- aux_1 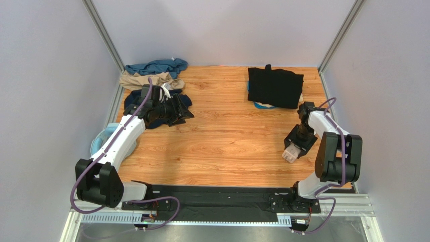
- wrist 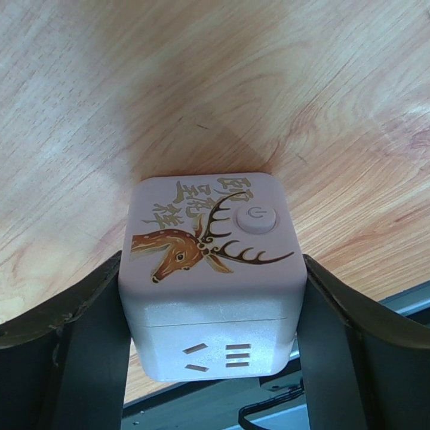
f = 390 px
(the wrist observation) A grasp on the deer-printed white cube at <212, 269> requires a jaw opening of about 5 cm.
